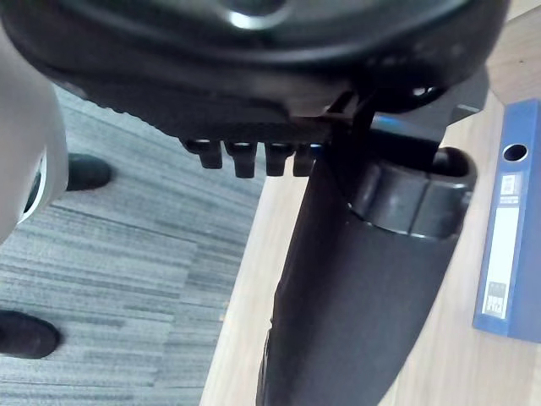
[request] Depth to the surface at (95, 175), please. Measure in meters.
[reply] about 0.492 meters
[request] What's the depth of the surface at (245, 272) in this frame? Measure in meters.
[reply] about 0.635 meters
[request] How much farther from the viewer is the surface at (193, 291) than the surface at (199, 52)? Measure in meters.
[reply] about 0.564 meters
